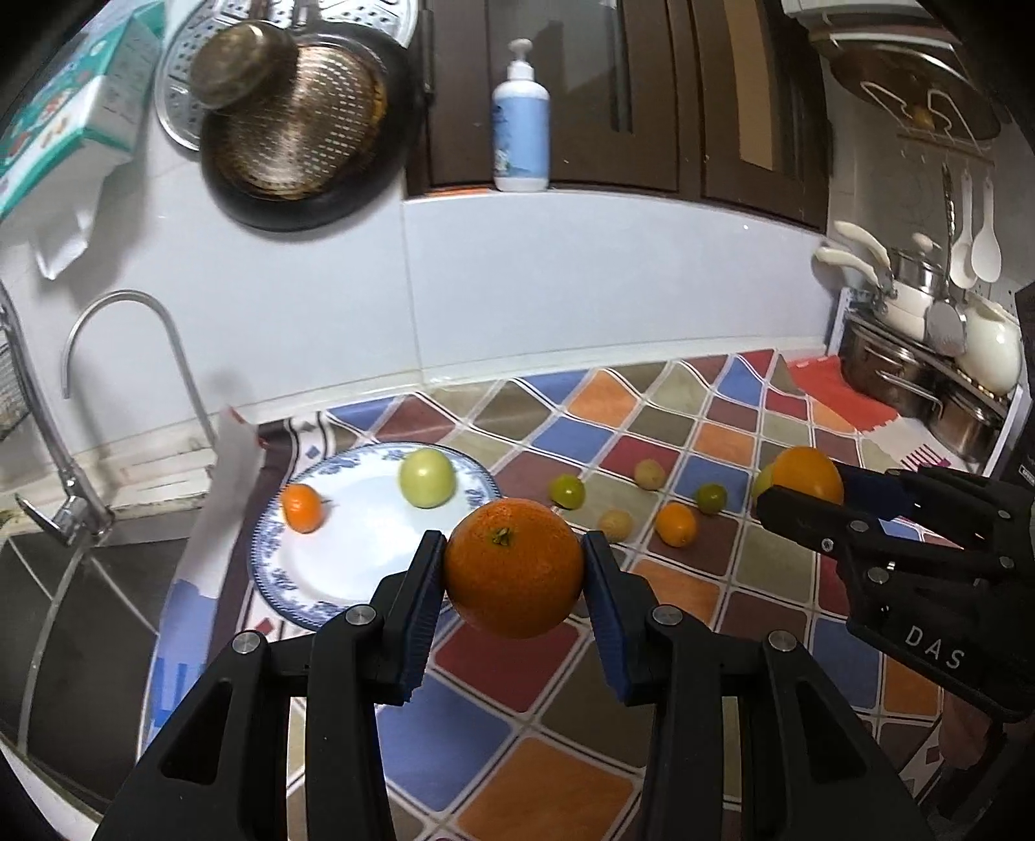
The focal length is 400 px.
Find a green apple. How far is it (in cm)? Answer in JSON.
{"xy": [424, 477], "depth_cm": 31.1}
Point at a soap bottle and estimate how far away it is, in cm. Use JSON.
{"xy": [520, 123], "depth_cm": 31.0}
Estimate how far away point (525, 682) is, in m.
0.199
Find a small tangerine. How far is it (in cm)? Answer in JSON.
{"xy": [303, 508], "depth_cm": 28.5}
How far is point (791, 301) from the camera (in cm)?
50.5
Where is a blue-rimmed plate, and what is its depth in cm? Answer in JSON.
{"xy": [324, 570], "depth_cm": 26.6}
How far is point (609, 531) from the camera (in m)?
0.281
